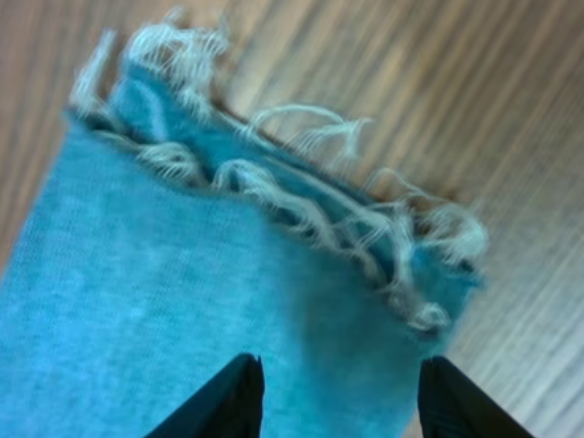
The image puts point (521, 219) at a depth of 12.3 centimeters.
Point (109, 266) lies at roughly 14.8 centimeters from the camera.
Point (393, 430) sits 14.8 centimeters from the camera.
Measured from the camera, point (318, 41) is 12.2 centimeters away.
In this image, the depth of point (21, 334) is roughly 16.2 centimeters.
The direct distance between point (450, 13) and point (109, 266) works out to 13.0 centimeters.
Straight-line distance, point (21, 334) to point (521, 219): 17.4 centimeters.
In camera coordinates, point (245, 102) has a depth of 13.0 centimeters.
